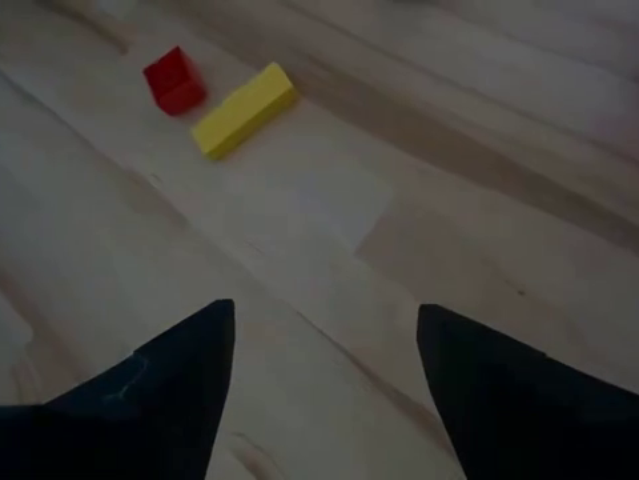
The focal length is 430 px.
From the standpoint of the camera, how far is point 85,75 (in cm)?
34.1

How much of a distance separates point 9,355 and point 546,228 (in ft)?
1.229

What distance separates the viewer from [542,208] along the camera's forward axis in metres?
0.235

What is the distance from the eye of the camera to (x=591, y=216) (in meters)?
0.229

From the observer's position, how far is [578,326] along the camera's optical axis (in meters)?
0.221

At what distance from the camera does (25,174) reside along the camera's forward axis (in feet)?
1.119

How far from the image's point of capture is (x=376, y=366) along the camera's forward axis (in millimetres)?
242

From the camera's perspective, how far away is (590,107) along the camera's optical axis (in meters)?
0.238

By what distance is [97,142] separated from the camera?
1.067 ft

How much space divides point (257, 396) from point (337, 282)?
0.084m

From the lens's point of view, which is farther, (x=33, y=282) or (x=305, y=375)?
(x=33, y=282)

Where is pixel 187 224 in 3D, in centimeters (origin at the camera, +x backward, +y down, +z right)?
(-29.1, -1.0, -9.1)

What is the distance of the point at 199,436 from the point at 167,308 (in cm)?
22.1

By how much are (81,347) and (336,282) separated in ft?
0.624

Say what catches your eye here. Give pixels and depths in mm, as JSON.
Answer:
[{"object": "small red cube", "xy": [171, 78], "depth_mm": 288}, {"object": "yellow bar", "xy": [244, 110], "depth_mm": 278}]

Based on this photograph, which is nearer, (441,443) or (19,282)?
(441,443)

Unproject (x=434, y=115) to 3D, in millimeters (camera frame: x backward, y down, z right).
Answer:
(-259, -73, 67)

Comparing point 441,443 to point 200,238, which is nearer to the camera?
point 441,443
